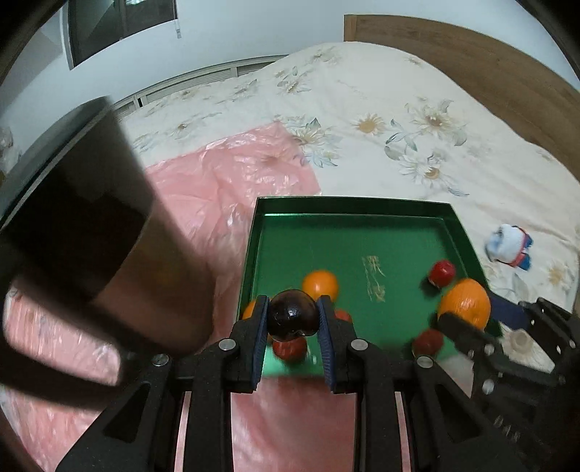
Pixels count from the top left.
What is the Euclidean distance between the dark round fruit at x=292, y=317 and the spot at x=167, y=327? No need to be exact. 5 in
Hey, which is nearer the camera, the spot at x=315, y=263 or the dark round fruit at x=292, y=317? the dark round fruit at x=292, y=317
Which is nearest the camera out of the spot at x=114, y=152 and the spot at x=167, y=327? the spot at x=114, y=152
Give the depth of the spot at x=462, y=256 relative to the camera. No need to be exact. 10 in
